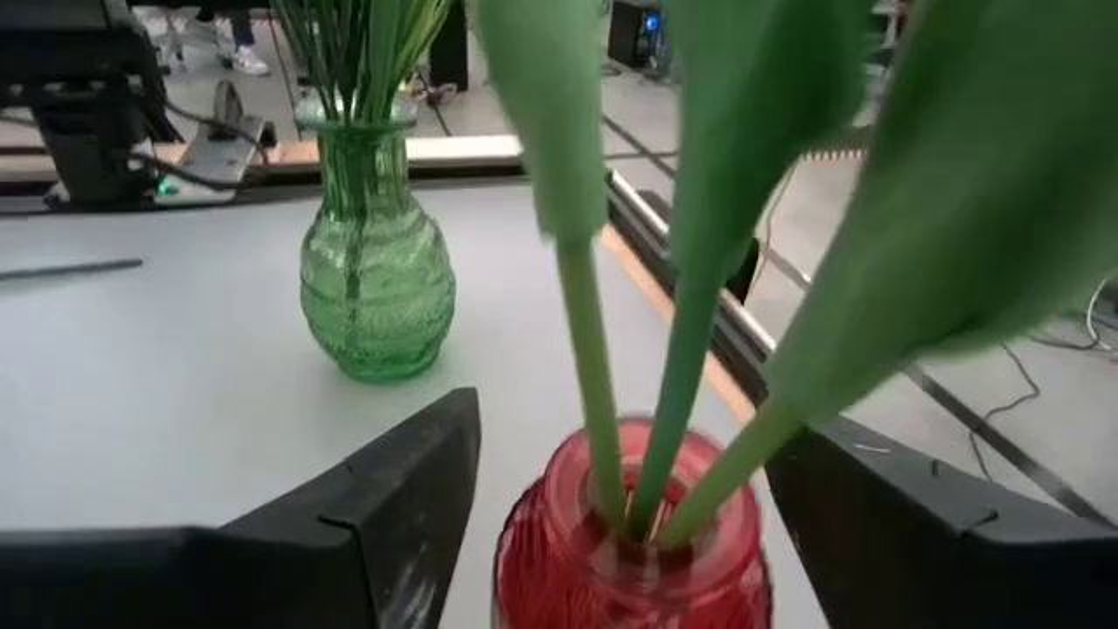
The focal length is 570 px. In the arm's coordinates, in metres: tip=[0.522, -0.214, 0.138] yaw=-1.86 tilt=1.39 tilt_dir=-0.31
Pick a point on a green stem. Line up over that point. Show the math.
Green stem: pixel (603, 437)
Where the gripper would land: (618, 424)
Offset right in the image ≈ -0.005 m
Offset up in the image ≈ -0.018 m
Image right, in the arm's axes = (cos(yaw), sin(yaw)) = (cos(-1.86), sin(-1.86)) = (-0.285, -0.958)
Image up, in the arm's axes = (-sin(yaw), cos(yaw)) = (0.958, -0.285)
Move = offset right × image right + offset up × image up = -0.005 × (-0.285, -0.958) + (-0.018) × (0.958, -0.285) = (-0.016, 0.010) m
Goal = tip + move = (0.522, -0.214) + (-0.016, 0.010) = (0.506, -0.204) m
Length of the move = √((-0.016)² + 0.010²) = 0.019 m
Lined up before moving (within 0.02 m)? 0.019 < 0.02, so yes
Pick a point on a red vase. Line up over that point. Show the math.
Red vase: pixel (584, 579)
Where the gripper would land: (618, 424)
Offset right in the image ≈ -0.007 m
Offset up in the image ≈ -0.030 m
Image right, in the arm's axes = (cos(yaw), sin(yaw)) = (cos(-1.86), sin(-1.86)) = (-0.285, -0.958)
Image up, in the arm's axes = (-sin(yaw), cos(yaw)) = (0.958, -0.285)
Move = offset right × image right + offset up × image up = -0.007 × (-0.285, -0.958) + (-0.030) × (0.958, -0.285) = (-0.027, 0.015) m
Goal = tip + move = (0.522, -0.214) + (-0.027, 0.015) = (0.495, -0.199) m
Length of the move = √((-0.027)² + 0.015²) = 0.031 m
Lined up before moving (within 0.02 m)? 0.031 ≥ 0.02, so no
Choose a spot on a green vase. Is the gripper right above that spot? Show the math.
Green vase: pixel (378, 276)
Where the gripper would land: (618, 424)
Offset right in the image ≈ -0.092 m
Offset up in the image ≈ 0.149 m
Image right, in the arm's axes = (cos(yaw), sin(yaw)) = (cos(-1.86), sin(-1.86)) = (-0.285, -0.958)
Image up, in the arm's axes = (-sin(yaw), cos(yaw)) = (0.958, -0.285)
Move = offset right × image right + offset up × image up = -0.092 × (-0.285, -0.958) + 0.149 × (0.958, -0.285) = (0.169, 0.046) m
Goal = tip + move = (0.522, -0.214) + (0.169, 0.046) = (0.691, -0.168) m
Length of the move = √(0.169² + 0.046²) = 0.175 m
Lined up (within 0.02 m)? 0.175 ≥ 0.02, so no
